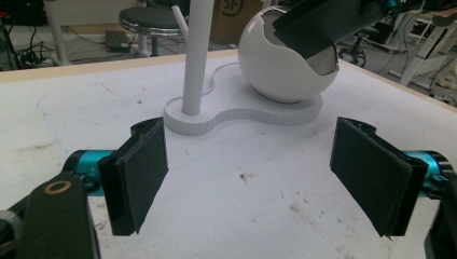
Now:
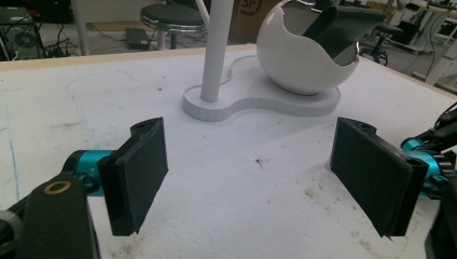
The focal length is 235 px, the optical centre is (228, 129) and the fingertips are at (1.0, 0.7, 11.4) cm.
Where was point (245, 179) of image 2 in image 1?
[229, 197]
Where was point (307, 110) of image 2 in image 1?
[290, 119]
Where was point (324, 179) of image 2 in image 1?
[309, 192]
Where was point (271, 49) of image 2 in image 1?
[252, 57]
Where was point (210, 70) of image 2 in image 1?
[191, 83]
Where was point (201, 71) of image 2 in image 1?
[181, 82]
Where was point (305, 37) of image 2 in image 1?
[286, 47]
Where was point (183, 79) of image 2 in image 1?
[164, 90]
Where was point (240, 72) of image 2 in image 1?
[222, 82]
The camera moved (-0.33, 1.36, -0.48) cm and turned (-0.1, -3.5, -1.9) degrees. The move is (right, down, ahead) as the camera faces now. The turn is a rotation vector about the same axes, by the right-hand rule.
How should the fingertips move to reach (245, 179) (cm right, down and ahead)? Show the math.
Same point in image 1: (229, 197)
Lens distortion: small
With the camera's turn undone = (229, 197) rotated by (0.1, 3.5, 1.9) degrees = (241, 197)
Disparity in y = 197 - 179 = 18 px
Pixels from centre = 197 - 129 = 68 px
Depth = (focal length · move down - pixels from centre · move ahead) / disparity = (235 · 1.36 - 68 · (-0.48)) / 18 = (319.6 - (-32.64)) / 18 = 352.24 / 18 = 19.6 cm
Right of the camera = (x - centre x) · depth / focal length = (245 - 228) · 19.6 / 235 = 1.4 cm
Down from the camera = (y - centre y) · depth / focal length = (179 - 129) · 19.6 / 235 = 4.2 cm
From the fingertips = (right, down, depth) - fingertips = (1.4, 4.2, 19.6) - (1.0, 0.7, 11.4) = (0.4, 3.5, 8.2) cm
Is that point where the fingertips would close? no
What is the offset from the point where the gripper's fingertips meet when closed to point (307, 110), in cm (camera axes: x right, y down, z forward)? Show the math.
Same point in image 1: (290, 119)
Lens distortion: small
With the camera's turn undone = (290, 119) rotated by (0.1, 3.5, 1.9) degrees = (306, 121)
Disparity in y = 121 - 110 = 11 px
Pixels from centre = 121 - 129 = -8 px
Depth = (focal length · move down - pixels from centre · move ahead) / disparity = (235 · 1.36 - (-8) · (-0.48)) / 11 = (319.6 - 3.84) / 11 = 315.76 / 11 = 28.7 cm
Right of the camera = (x - centre x) · depth / focal length = (307 - 228) · 28.7 / 235 = 9.6 cm
Down from the camera = (y - centre y) · depth / focal length = (110 - 129) · 28.7 / 235 = -2.3 cm
From the fingertips = (right, down, depth) - fingertips = (9.6, -2.3, 28.7) - (1.0, 0.7, 11.4) = (8.6, -3.0, 17.3) cm
Is that point where the fingertips would close? no
